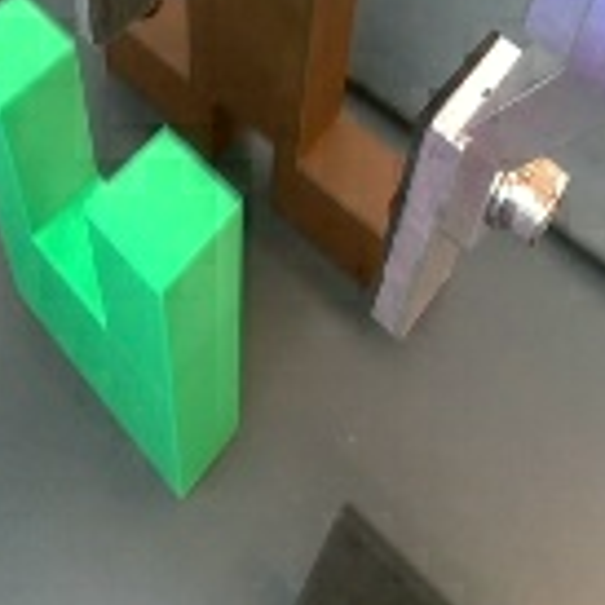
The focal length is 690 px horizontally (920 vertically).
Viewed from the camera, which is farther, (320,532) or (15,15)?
(320,532)

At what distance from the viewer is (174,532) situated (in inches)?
9.59

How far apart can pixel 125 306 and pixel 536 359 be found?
174mm

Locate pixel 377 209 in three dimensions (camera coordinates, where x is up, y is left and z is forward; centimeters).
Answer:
(2.7, -2.8, 27.6)

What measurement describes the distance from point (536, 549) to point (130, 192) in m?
0.17

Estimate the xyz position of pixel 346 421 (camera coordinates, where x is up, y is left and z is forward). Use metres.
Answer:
(-0.034, -0.016, 0.269)

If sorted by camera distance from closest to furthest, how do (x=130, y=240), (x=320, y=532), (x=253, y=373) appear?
(x=130, y=240) < (x=320, y=532) < (x=253, y=373)

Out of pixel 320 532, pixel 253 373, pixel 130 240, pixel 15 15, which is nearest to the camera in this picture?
pixel 130 240

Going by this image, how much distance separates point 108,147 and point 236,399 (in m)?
0.13

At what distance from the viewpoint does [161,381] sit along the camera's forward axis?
0.20 meters

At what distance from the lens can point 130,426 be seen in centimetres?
24.8

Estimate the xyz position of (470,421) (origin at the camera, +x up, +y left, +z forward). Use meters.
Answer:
(-0.034, -0.062, 0.275)

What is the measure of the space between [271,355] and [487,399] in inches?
3.30

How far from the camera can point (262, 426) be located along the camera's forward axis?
0.868 ft

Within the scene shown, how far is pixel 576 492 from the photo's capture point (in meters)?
0.27

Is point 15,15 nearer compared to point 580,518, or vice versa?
point 15,15

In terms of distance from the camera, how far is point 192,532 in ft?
0.80

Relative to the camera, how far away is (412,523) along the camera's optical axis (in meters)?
0.26

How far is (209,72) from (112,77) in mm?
78

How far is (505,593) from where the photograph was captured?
0.814 feet

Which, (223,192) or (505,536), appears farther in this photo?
(505,536)

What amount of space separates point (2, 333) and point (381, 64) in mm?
196

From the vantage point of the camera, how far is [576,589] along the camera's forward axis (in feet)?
0.82
